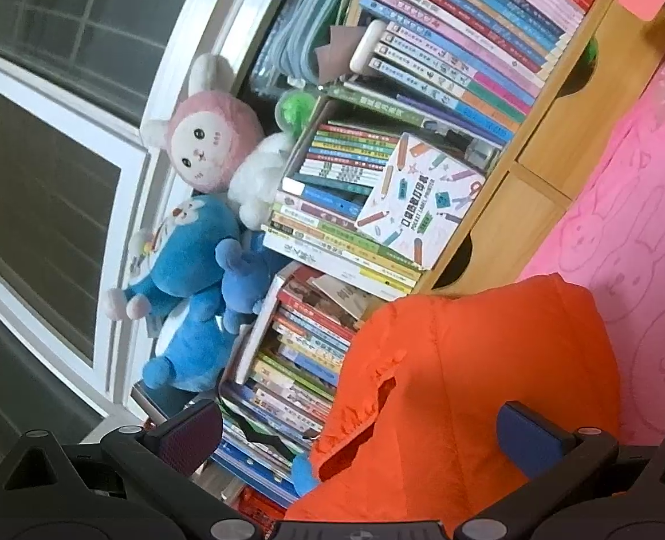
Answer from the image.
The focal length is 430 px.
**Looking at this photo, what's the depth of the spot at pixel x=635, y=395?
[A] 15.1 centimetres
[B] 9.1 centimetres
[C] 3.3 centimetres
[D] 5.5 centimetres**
A

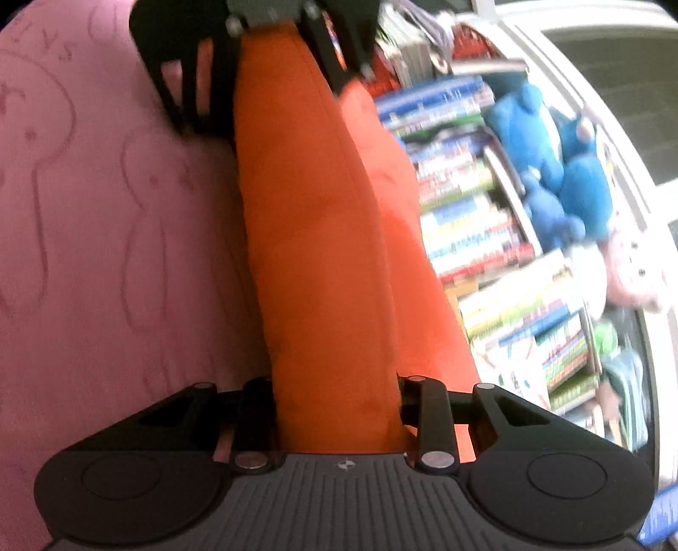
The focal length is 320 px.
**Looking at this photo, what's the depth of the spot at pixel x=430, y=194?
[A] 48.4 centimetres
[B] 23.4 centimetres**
A

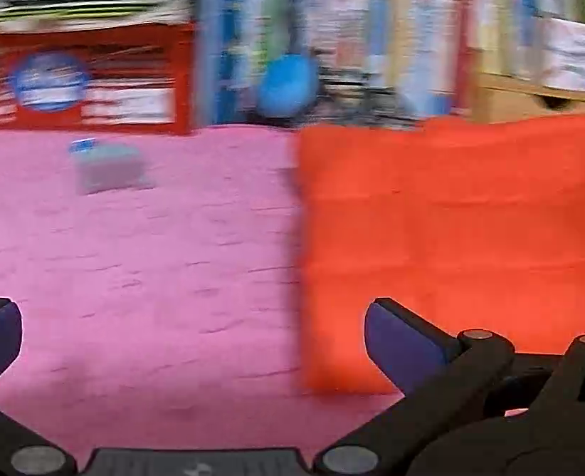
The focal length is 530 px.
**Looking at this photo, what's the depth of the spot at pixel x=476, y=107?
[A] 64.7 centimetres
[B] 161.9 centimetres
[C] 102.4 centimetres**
A

